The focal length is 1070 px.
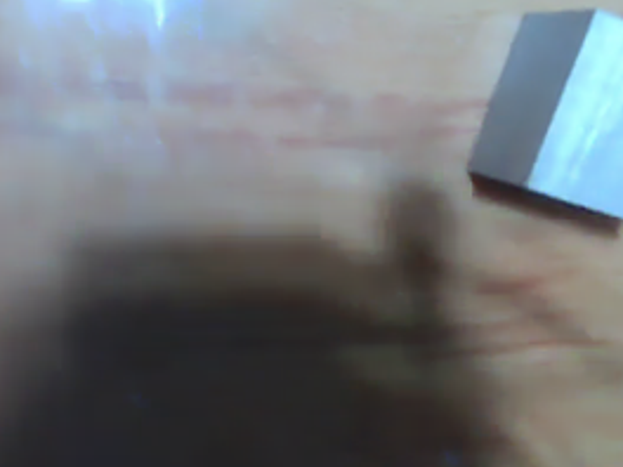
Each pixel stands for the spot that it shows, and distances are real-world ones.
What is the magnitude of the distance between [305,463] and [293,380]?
0.117ft

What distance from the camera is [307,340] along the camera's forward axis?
1.398ft

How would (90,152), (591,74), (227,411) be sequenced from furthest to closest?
(227,411) > (90,152) > (591,74)

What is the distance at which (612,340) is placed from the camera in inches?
17.65

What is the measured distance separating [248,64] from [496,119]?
0.094 m

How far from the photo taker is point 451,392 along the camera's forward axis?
44.0 cm

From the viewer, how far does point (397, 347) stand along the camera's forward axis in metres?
0.433

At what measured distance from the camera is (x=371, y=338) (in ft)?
1.412

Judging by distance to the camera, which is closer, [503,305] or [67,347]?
[67,347]

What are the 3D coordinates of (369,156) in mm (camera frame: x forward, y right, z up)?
(419, 22, 29)

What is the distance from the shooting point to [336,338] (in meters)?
0.428

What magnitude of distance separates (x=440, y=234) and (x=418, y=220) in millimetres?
10

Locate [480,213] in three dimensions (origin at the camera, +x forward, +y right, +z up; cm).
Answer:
(43.0, 6.5, 0.7)

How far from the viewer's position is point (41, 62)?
1.282ft

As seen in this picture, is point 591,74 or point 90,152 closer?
point 591,74

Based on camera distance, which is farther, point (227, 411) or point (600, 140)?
point (227, 411)

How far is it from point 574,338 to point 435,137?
3.98 inches

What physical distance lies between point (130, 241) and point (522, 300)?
15.8 centimetres

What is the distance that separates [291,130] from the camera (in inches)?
16.21

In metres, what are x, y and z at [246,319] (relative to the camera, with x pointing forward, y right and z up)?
(0.421, -0.025, -0.034)

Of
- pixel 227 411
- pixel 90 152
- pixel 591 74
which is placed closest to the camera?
pixel 591 74

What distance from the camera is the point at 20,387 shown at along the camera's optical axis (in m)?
0.409

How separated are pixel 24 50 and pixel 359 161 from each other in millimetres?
133
